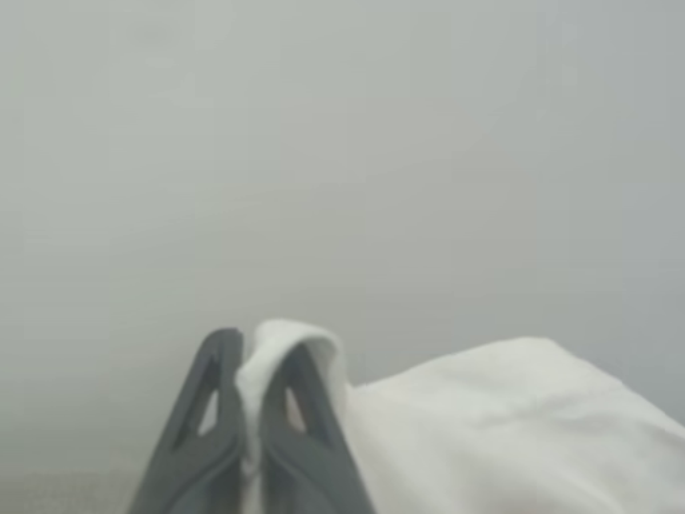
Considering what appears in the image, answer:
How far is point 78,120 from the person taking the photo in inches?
18.50

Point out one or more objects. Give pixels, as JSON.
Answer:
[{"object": "white sleeve", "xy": [496, 430]}]

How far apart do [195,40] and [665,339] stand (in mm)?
529

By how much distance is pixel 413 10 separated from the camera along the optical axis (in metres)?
0.499

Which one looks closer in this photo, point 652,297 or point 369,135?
point 369,135

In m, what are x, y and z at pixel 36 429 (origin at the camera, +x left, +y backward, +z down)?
(0.277, -0.559, 0.155)

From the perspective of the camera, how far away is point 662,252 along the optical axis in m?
0.636

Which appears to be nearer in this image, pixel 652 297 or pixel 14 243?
pixel 14 243

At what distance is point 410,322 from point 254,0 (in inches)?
11.83

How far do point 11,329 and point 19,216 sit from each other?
10.0cm

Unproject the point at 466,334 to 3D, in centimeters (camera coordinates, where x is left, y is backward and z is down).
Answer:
(-11.3, -62.0, 7.2)

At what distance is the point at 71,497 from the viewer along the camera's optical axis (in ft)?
1.255

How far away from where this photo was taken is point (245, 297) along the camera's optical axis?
554 mm

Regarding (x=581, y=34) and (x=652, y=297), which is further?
(x=652, y=297)

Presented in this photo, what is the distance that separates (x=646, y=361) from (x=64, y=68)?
600mm

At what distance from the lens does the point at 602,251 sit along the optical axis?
620mm

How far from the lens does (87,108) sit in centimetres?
46.8

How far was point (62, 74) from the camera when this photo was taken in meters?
0.455
